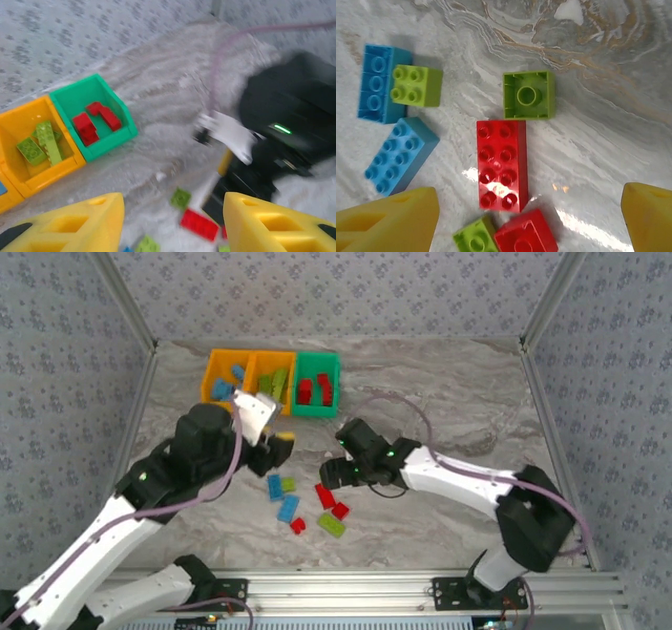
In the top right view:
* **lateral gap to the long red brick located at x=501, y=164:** 18 mm to the left
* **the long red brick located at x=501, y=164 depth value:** 165 mm
